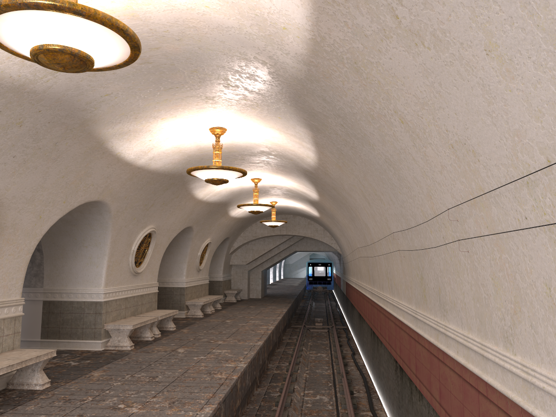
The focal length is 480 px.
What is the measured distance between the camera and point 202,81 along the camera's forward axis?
598 cm

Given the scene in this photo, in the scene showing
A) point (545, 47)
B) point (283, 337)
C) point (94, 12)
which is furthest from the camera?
point (283, 337)

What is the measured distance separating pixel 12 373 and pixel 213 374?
9.47ft

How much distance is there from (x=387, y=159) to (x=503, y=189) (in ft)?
7.20

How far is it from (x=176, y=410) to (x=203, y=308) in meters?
11.3

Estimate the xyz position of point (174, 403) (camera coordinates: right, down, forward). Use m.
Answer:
(-1.32, 2.46, 6.10)

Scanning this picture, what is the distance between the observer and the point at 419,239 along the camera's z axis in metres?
4.94

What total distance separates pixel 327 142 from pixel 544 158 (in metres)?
4.54

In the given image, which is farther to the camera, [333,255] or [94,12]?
[333,255]

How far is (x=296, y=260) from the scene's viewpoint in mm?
59085

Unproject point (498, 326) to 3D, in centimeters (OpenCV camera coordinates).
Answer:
(141, 75, 308)

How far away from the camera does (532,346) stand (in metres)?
2.58

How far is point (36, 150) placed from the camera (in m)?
6.16

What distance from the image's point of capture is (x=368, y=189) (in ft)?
21.6

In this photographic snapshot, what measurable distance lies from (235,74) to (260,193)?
32.4 ft

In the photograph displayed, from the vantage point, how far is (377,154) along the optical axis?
16.3 ft

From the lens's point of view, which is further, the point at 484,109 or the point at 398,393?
the point at 398,393

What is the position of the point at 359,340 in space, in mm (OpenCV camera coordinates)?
(2677, 4332, 15776)

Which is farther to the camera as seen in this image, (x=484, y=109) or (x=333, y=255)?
(x=333, y=255)

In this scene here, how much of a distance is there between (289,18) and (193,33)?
136 cm

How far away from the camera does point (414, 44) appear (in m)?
2.66

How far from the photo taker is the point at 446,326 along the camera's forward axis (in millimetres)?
4312

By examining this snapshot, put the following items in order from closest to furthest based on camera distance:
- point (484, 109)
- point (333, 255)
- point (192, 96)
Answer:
point (484, 109) < point (192, 96) < point (333, 255)
